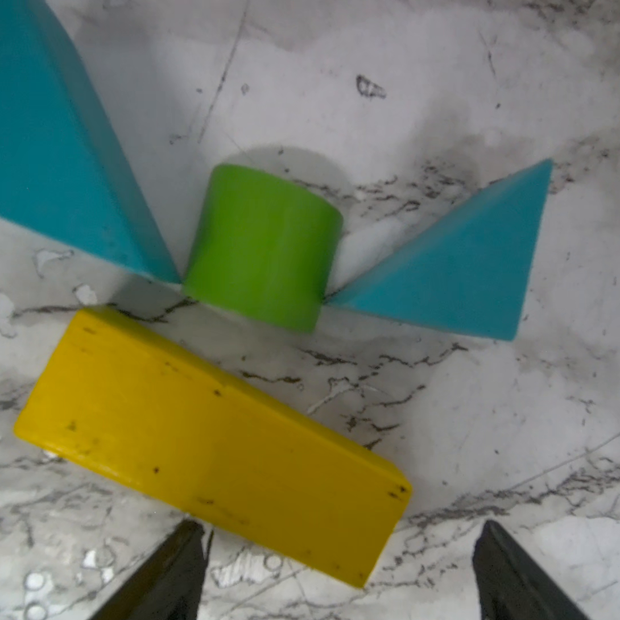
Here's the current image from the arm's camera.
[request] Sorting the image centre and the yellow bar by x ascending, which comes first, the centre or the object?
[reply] the object
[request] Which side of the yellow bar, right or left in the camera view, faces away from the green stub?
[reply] left
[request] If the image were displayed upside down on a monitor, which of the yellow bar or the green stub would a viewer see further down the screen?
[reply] the green stub
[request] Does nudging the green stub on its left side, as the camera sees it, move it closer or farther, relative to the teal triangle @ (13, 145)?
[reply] farther
